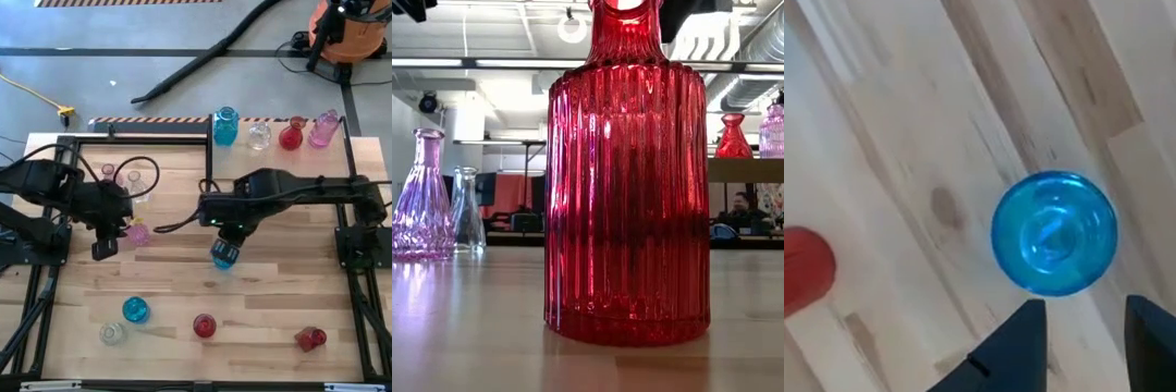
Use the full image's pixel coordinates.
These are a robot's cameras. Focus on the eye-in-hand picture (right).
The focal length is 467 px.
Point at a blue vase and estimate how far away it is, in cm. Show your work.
Position in the image: (1056, 233)
Endpoints: (991, 233), (1118, 233)
Apparent span = 1118 - 991 = 127 px
Actual span ~ 6.8 cm
Depth = focal length * actual span / apparent span = 467 * 6.8 / 127 = 25.0 cm
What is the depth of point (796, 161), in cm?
33.5
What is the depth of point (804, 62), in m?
0.32
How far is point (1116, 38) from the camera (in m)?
0.31
